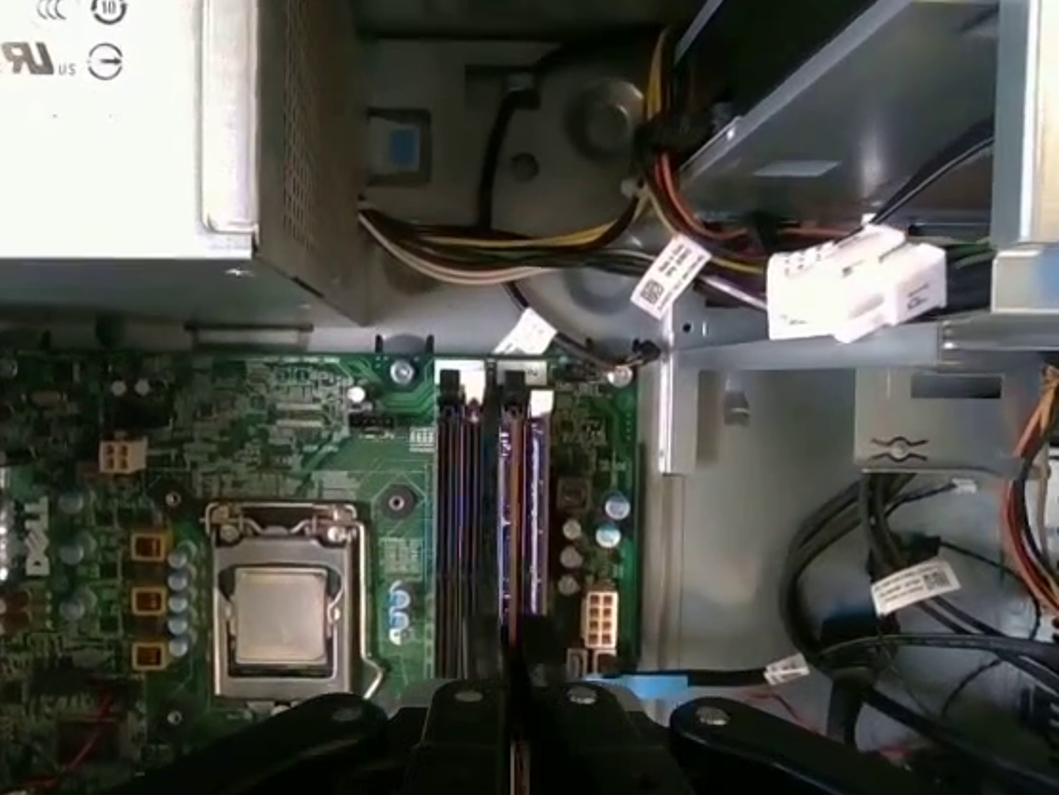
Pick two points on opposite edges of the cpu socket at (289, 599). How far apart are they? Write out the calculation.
Physical size ~ 5.0 cm
Edge pixels: (215, 604), (365, 595)
Size in the image = sqrt((365 - 215)**2 + (604 - 595)**2) = 150 px
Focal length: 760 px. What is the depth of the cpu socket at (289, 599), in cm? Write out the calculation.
Distance = focal length * physical size / size in the image = 760 * 5.0 / 150 = 25.3 cm
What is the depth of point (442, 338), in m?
0.259
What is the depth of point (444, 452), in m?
0.247
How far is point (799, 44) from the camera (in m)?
0.139
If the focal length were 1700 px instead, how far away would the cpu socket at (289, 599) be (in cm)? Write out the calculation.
Distance = focal length * physical size / size in the image = 1700 * 5.0 / 150 = 56.7 cm
